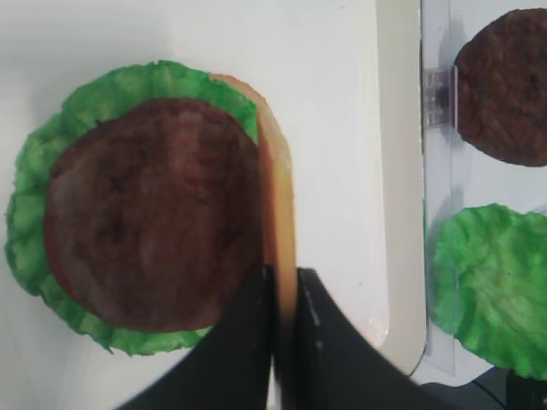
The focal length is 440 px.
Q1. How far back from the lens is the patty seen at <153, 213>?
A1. 0.16 m

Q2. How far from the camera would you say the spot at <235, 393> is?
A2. 0.07 m

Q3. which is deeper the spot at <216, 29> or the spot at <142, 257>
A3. The spot at <216, 29>

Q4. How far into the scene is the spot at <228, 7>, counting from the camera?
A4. 0.20 m

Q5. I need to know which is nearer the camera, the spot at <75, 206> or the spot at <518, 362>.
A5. The spot at <75, 206>

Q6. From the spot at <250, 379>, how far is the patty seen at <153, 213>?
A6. 0.10 m

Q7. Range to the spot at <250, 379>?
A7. 0.07 m

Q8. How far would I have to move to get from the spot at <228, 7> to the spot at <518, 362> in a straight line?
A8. 0.29 m

